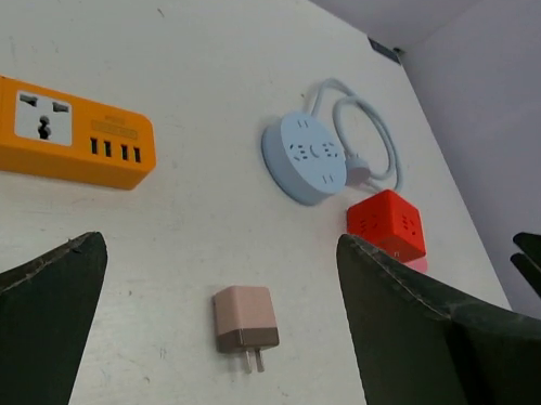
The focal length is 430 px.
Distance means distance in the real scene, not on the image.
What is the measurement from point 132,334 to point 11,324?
195 millimetres

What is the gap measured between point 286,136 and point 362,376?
1.077 ft

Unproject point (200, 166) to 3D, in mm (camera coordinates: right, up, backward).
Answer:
(-63, 32, -373)

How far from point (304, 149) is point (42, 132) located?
259 millimetres

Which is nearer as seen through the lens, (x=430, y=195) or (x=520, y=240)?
(x=520, y=240)

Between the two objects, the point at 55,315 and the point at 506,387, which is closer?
the point at 506,387

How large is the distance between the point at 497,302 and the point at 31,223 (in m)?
0.680

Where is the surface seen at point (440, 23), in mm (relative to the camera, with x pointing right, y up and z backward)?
(342, 363, -879)

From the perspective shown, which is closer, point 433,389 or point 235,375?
point 433,389

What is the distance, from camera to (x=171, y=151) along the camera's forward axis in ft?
1.169

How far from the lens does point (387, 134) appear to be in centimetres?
66.3

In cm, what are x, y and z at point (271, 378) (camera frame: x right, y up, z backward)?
(0.0, -13.6, -33.2)

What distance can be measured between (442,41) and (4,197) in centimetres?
88.6

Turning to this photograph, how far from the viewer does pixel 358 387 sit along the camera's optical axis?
396 mm

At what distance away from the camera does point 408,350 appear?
0.297ft

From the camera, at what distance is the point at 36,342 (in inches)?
3.80

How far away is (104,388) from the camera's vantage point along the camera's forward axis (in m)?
0.244

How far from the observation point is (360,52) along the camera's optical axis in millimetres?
748

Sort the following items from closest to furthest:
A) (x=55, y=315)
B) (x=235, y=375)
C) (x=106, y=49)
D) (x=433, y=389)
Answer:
(x=433, y=389) → (x=55, y=315) → (x=235, y=375) → (x=106, y=49)

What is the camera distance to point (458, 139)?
33.42 inches

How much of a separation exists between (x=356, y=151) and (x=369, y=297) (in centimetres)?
48.4

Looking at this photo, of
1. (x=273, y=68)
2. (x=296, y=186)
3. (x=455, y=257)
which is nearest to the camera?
(x=296, y=186)

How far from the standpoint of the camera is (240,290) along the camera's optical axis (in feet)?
1.025
